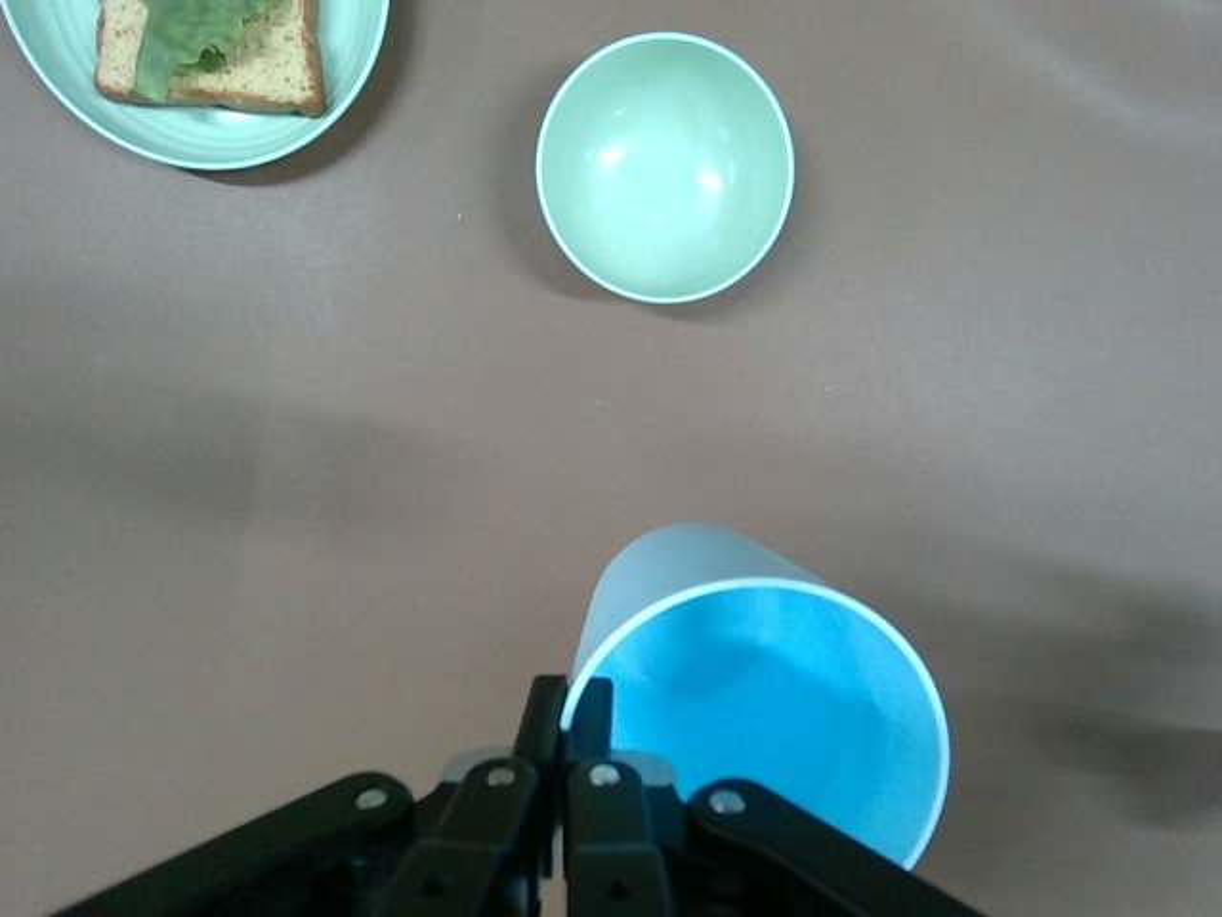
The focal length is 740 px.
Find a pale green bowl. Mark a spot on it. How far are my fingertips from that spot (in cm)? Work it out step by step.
Where the fingertips would meet: pixel (570, 746), depth: about 16.4 cm
Pale green bowl: pixel (663, 163), depth: about 42.7 cm
Forward = object depth - fingertip depth = 42.7 - 16.4 = 26.3 cm
Right of the fingertips: about 3.7 cm
Down from the fingertips: about -23.8 cm
Distance = sqrt(forward^2 + right^2 + down^2) = sqrt(26.3^2 + 3.7^2 + (-23.8)^2) = 35.7 cm
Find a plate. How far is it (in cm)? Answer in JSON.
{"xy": [188, 138], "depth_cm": 41.0}
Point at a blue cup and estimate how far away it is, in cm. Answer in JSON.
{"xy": [753, 673], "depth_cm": 22.2}
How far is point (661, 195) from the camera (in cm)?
43.1
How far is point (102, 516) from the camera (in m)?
0.450
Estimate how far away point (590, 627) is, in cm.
16.1
